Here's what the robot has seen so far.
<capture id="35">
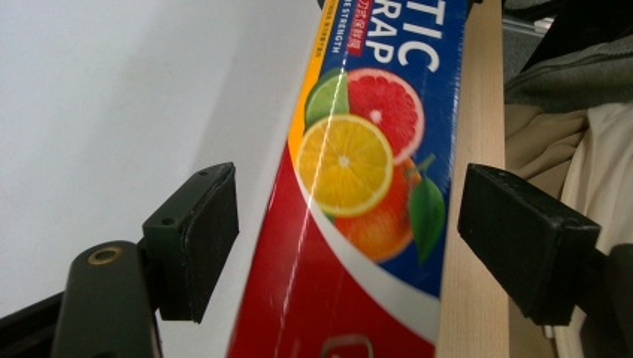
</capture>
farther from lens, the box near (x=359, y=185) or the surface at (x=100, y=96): The surface at (x=100, y=96)
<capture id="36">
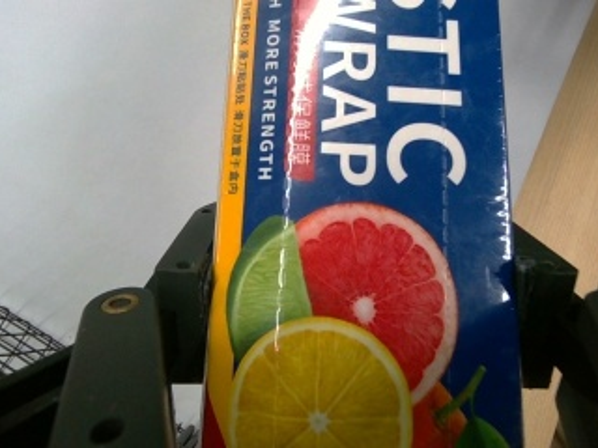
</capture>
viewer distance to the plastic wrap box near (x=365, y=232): 7.7 centimetres
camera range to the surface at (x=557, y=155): 27.5 centimetres
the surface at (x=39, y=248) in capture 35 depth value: 18.0 centimetres
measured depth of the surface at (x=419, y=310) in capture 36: 7.4 centimetres
